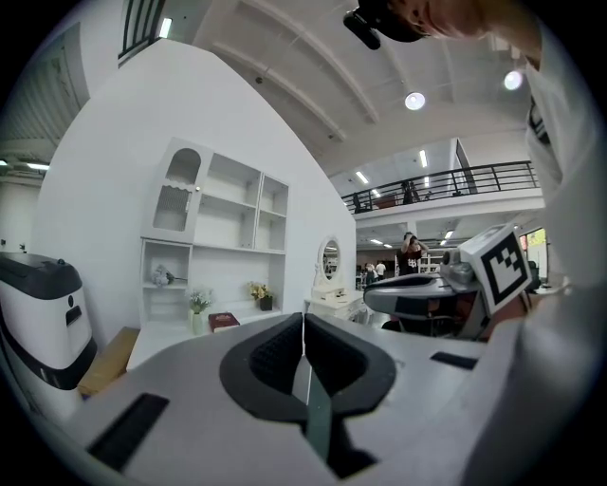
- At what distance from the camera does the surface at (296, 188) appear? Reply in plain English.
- In camera coordinates, the surface at (296, 188) has a depth of 1.656 metres.
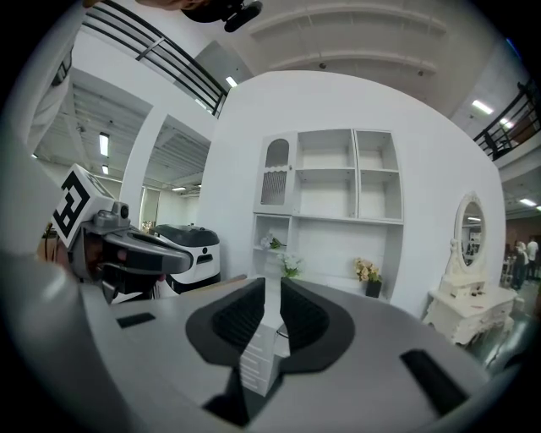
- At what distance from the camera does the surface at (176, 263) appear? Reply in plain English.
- In camera coordinates, the surface at (176, 263) has a depth of 0.123 metres.
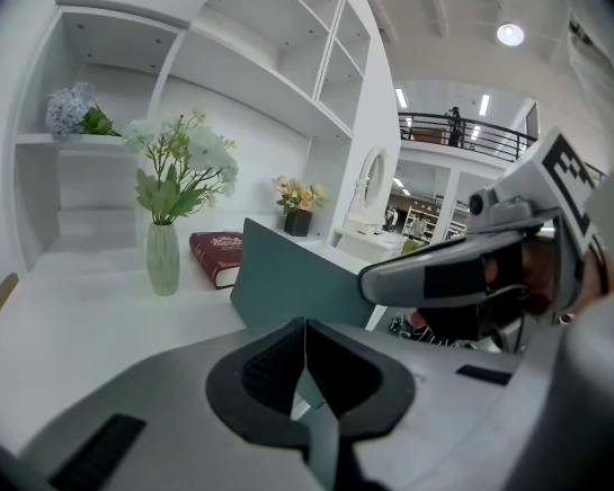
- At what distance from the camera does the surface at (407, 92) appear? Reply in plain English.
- In camera coordinates, the surface at (407, 92) has a depth of 3.403 metres.
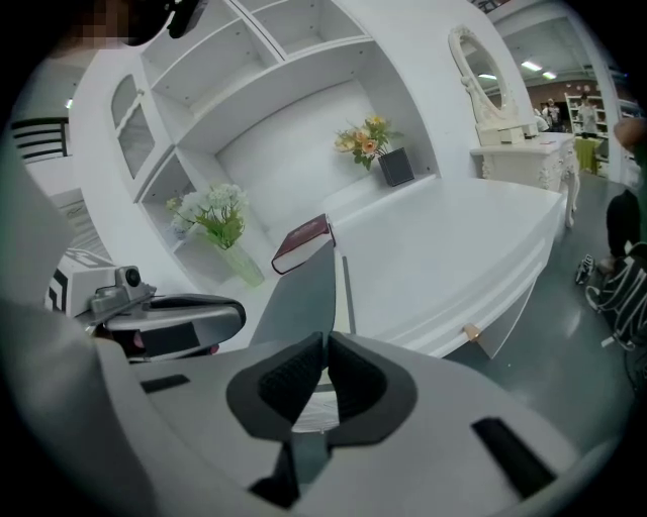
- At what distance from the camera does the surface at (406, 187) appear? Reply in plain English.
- In camera coordinates, the surface at (406, 187) has a depth of 0.441 metres.
